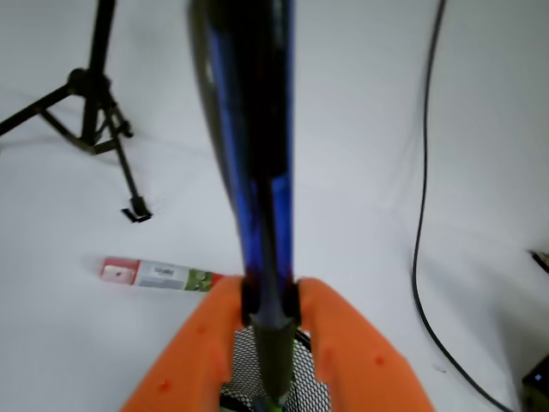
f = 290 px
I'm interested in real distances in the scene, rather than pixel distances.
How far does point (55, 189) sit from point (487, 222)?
81.7cm
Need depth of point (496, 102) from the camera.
49.8cm
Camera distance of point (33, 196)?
27.9cm
